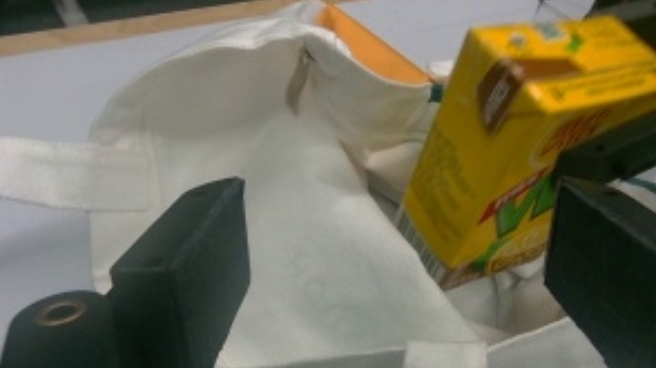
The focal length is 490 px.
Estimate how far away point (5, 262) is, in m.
0.24
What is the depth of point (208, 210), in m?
0.09
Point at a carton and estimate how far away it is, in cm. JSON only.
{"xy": [521, 146], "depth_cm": 15.4}
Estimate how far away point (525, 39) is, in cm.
15.9
